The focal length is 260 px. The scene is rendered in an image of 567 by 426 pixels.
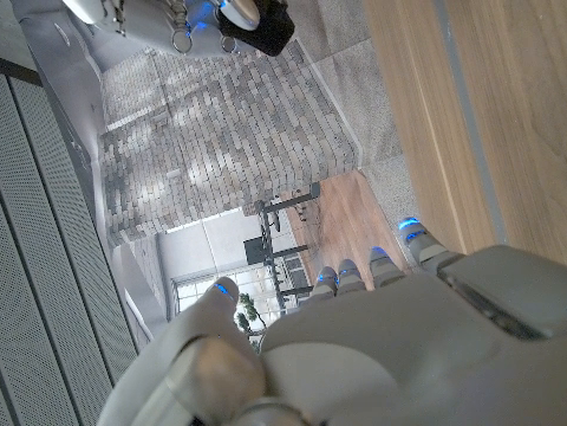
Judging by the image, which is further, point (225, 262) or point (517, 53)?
point (225, 262)

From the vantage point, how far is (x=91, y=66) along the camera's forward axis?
2.271 ft

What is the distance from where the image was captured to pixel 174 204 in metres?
0.69

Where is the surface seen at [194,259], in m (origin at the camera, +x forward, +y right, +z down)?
(0.697, -0.241, 0.117)

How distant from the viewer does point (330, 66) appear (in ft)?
1.85

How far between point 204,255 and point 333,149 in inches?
16.03

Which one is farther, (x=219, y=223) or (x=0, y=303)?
(x=0, y=303)

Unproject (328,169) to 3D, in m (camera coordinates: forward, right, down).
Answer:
(0.592, 0.101, -0.087)

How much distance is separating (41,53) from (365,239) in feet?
3.16

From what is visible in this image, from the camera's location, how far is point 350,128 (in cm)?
57.1

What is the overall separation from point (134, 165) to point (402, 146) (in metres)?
0.65

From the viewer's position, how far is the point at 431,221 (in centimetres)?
45.3

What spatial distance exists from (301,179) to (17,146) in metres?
1.51

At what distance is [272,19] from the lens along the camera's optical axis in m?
0.21

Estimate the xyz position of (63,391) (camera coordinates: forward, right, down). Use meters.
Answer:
(1.122, -0.988, 0.733)

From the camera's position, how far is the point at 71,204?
1.43 m

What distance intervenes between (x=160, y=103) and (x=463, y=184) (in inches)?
26.16

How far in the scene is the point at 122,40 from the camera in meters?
0.66

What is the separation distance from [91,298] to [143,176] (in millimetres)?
1074

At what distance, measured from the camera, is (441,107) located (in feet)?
1.01

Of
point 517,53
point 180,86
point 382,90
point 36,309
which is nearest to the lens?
point 517,53

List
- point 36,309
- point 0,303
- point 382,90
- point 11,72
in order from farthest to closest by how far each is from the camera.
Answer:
point 11,72, point 36,309, point 0,303, point 382,90

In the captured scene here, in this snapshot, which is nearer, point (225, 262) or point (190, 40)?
point (190, 40)
